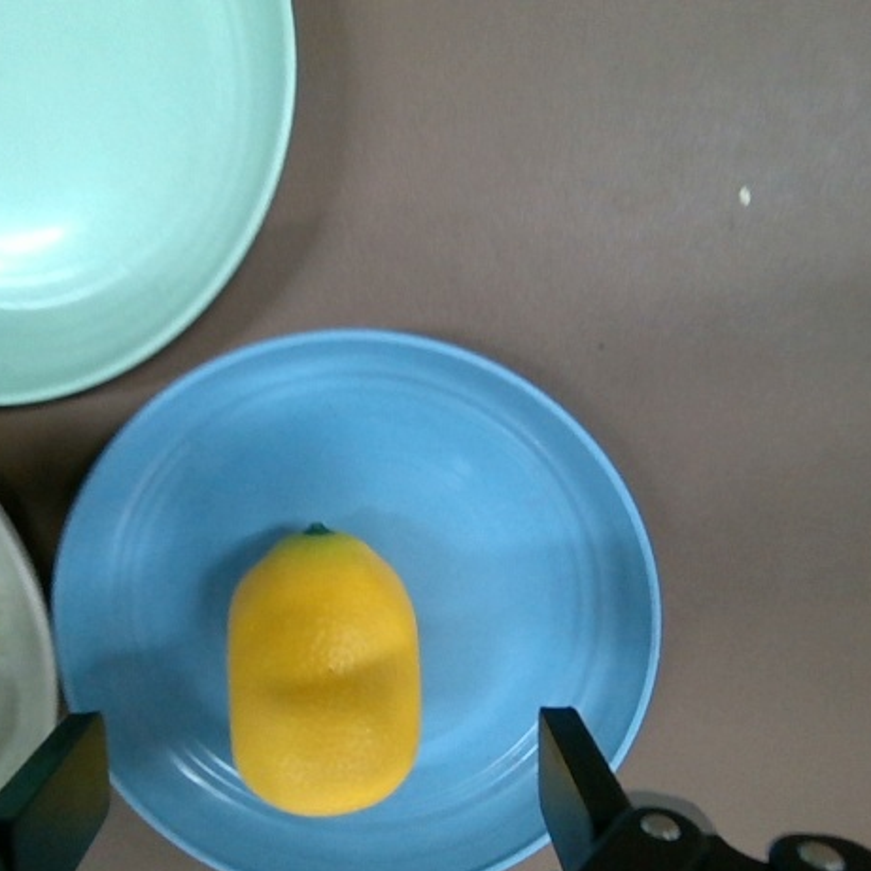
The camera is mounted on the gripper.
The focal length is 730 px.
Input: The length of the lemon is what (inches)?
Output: ~3.1 inches
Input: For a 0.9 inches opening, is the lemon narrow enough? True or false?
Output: false
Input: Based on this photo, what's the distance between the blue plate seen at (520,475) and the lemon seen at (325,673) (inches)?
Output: ~3.6 inches
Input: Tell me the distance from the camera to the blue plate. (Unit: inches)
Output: ~9.5 inches
